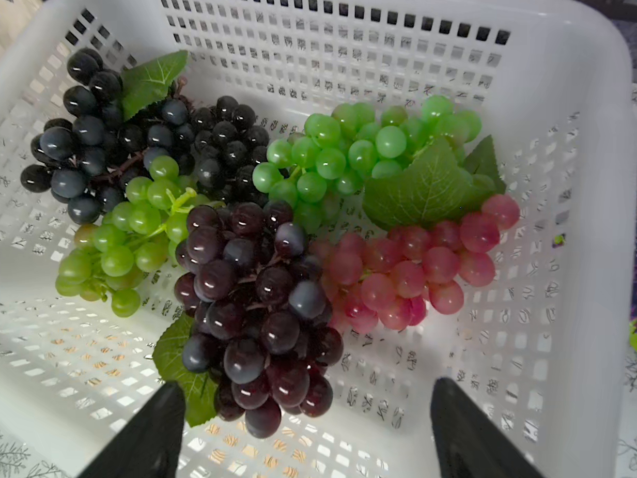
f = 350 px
what move, relative to the hand itself, reaches the white perforated plastic basket at (x=300, y=37)
=> Left 4 mm, up 74 mm and forward 214 mm
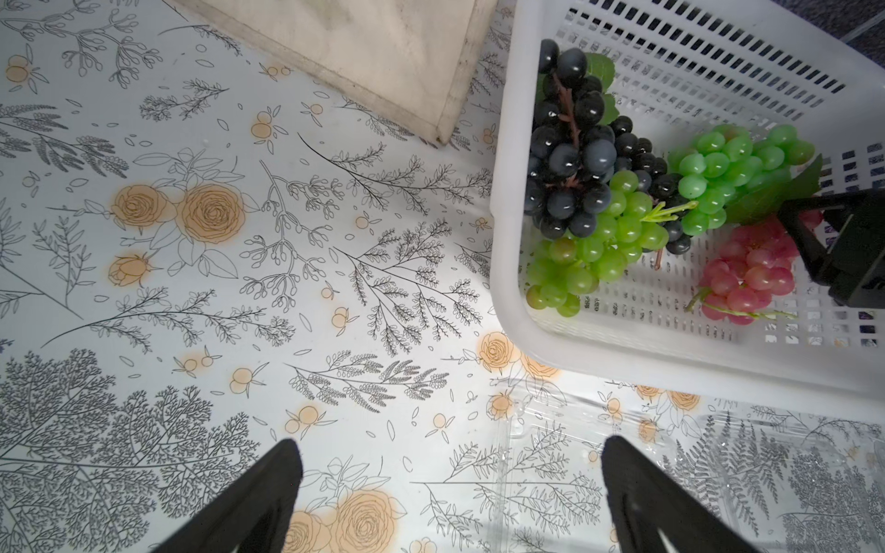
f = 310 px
what move, relative to the hand itself, reaches the white perforated plastic basket at (x=714, y=62)
=> Right 217 mm, up 118 mm and forward 236 mm
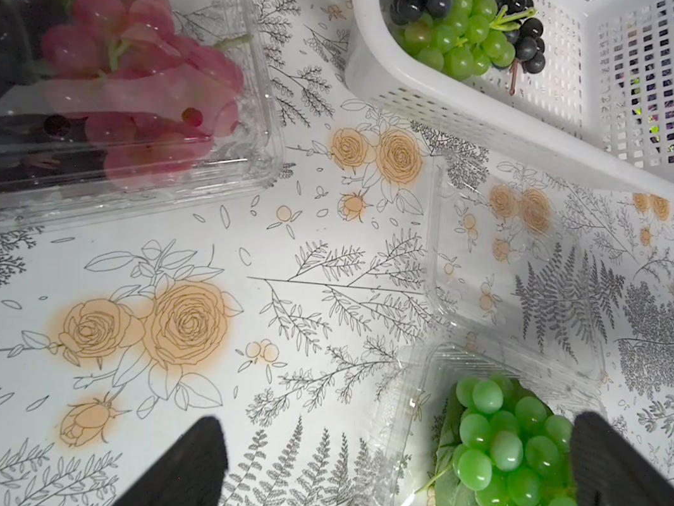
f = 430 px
what move, relative to the hand itself, reaches the container at (x=30, y=123)
=> Left 141 mm, up 35 mm and forward 97 mm
